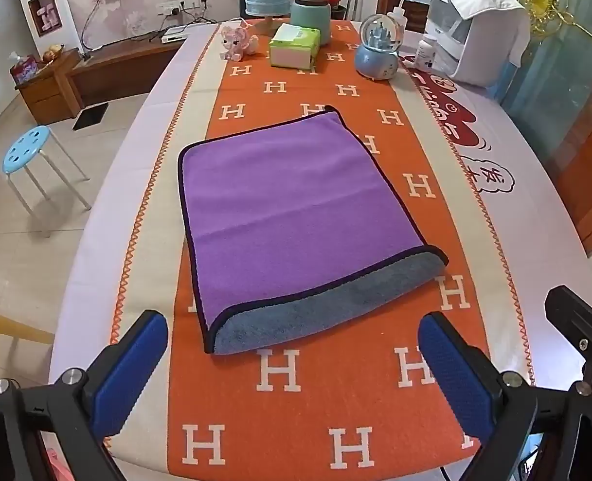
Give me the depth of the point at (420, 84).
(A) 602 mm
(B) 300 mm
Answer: A
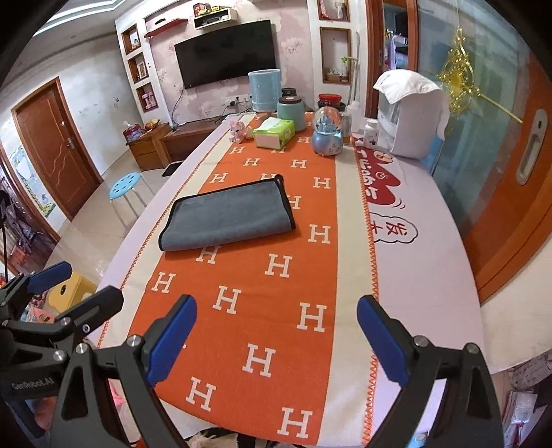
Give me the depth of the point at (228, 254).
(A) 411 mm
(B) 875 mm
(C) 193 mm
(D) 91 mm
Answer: A
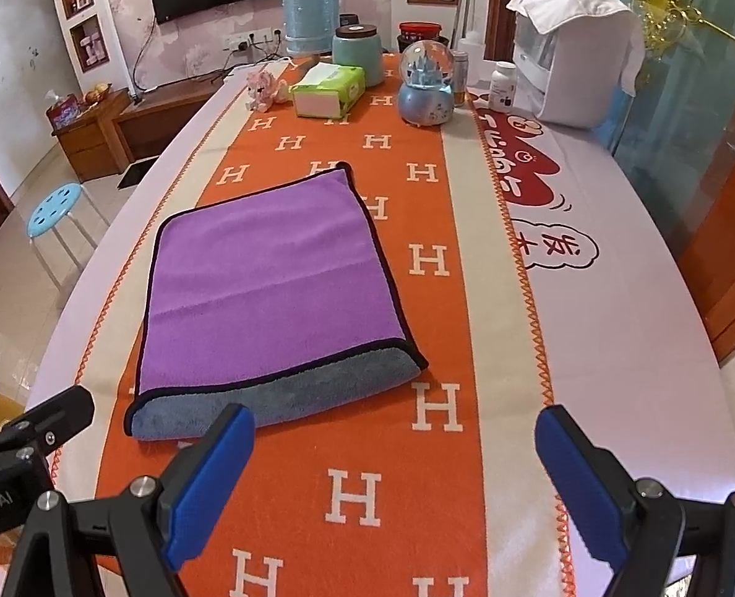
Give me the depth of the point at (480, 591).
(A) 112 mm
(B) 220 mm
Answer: B
